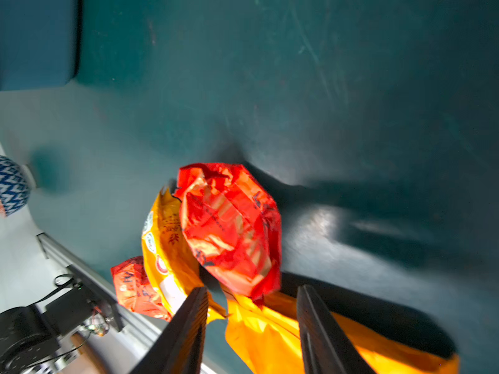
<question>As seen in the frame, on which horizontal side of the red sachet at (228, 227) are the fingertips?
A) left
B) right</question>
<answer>B</answer>
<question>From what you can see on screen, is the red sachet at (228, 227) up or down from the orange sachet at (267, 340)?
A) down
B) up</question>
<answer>B</answer>
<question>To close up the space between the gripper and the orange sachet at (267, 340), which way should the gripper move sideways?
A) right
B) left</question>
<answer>A</answer>
